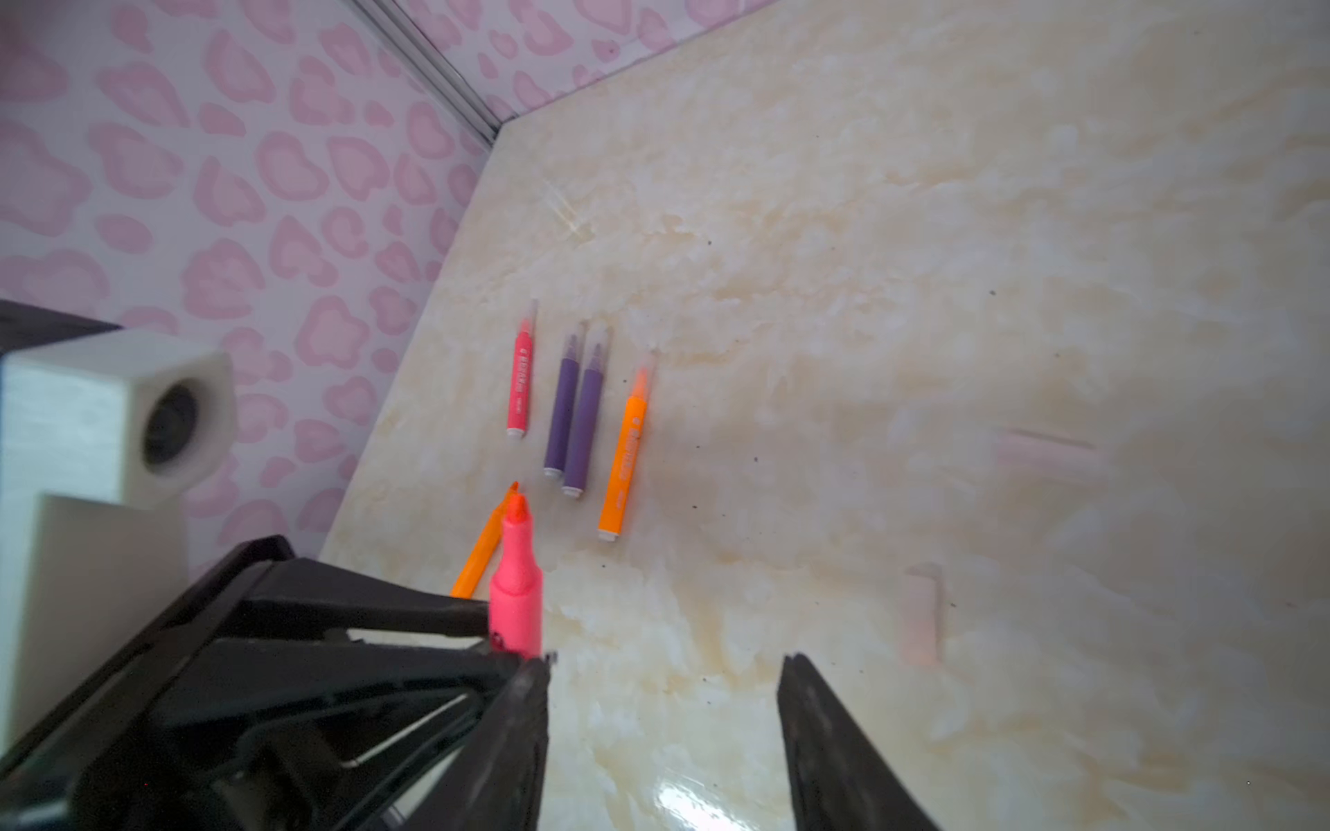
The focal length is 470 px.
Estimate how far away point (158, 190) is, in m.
0.48
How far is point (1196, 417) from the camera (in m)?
0.19
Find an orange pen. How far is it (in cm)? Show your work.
Pixel: (634, 413)
Opposite edges: (606, 541), (648, 353)
Size in pixels = √((648 - 606)² + (541 - 353)²) = 193 px
True size ≈ 13.8 cm
Depth = focal length × true size / size in pixels = 470 × 13.8 / 193 = 33.6 cm
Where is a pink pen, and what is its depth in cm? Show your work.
Pixel: (519, 578)
Opposite edges: (514, 652), (518, 493)
Size in pixels = √((518 - 514)² + (652 - 493)²) = 159 px
True size ≈ 4.4 cm
Depth = focal length × true size / size in pixels = 470 × 4.4 / 159 = 13.0 cm
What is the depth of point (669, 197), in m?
0.42
